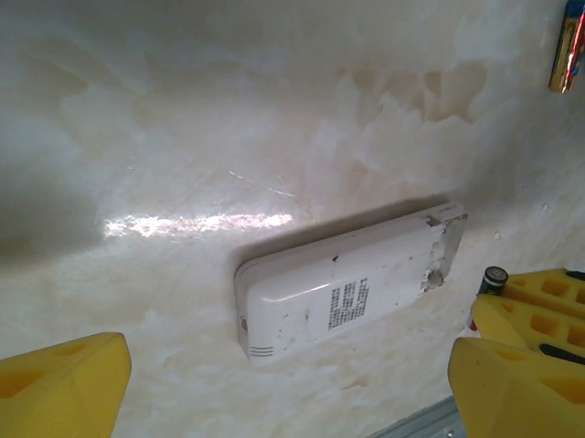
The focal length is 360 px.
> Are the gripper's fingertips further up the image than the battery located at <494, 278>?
No.
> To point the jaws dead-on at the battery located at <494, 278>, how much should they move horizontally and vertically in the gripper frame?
Go 100 millimeters to the right and 29 millimeters down.
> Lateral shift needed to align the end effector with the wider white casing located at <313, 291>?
Close to 10 millimeters to the right.
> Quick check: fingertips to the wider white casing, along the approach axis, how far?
Roughly 49 millimeters.
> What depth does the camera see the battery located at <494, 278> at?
Looks like 173 millimeters.
